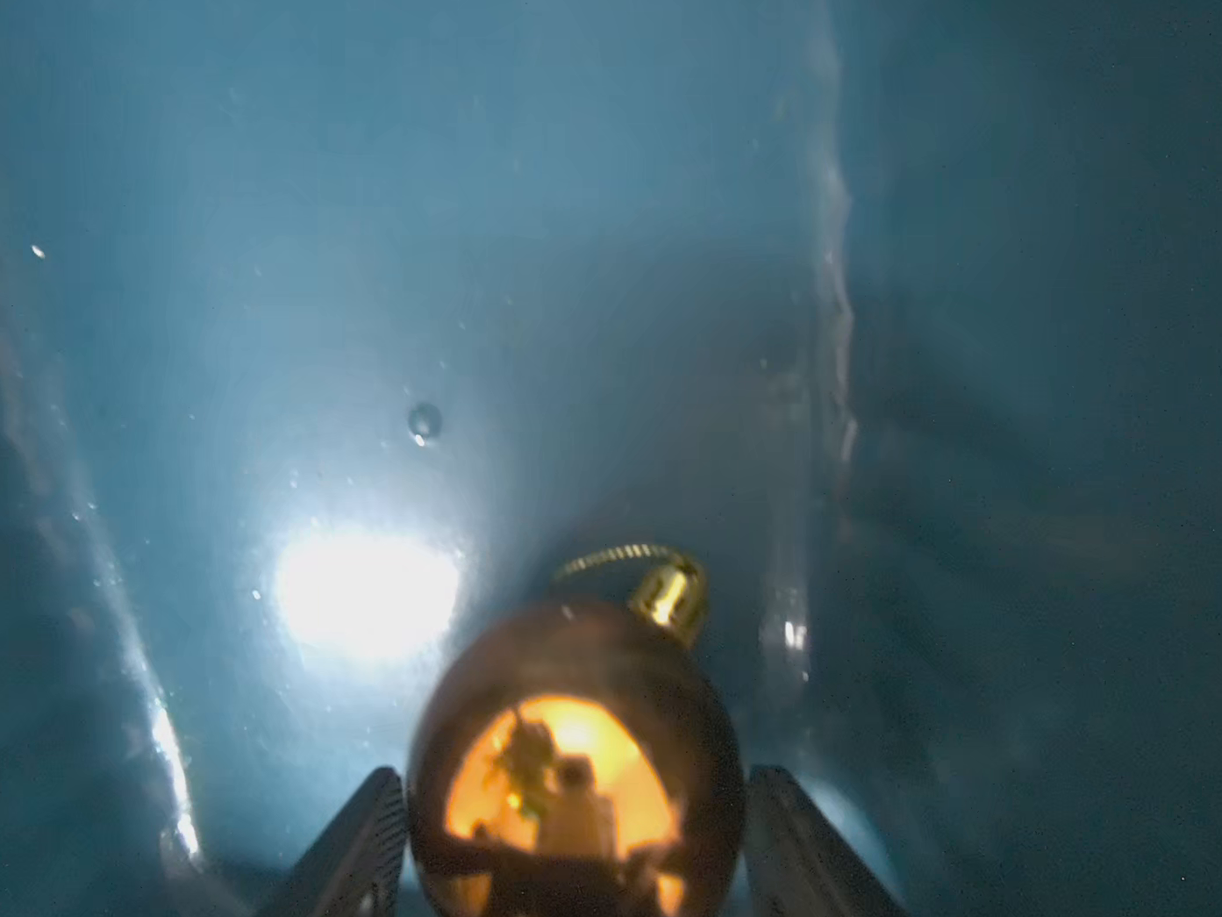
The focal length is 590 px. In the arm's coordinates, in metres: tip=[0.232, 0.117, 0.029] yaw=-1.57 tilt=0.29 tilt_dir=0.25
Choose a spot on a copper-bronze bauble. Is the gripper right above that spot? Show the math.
Copper-bronze bauble: pixel (575, 673)
Going straight down, the gripper lands at: (576, 793)
Offset right in the picture ≈ 0.000 m
Offset up in the picture ≈ 0.023 m
Picture right, in the arm's axes = (cos(yaw), sin(yaw)) = (cos(-1.57), sin(-1.57)) = (0.001, -1.000)
Picture up, in the arm's axes = (-sin(yaw), cos(yaw)) = (1.000, 0.001)
Move = offset right × picture right + offset up × picture up = 0.000 × (0.001, -1.000) + 0.023 × (1.000, 0.001) = (0.023, 0.000) m
Goal = tip + move = (0.232, 0.117) + (0.023, 0.000) = (0.255, 0.117) m
Distance to move = √(0.023² + 0.000²) = 0.023 m
Lined up (within 0.02 m)? 0.023 ≥ 0.02, so no
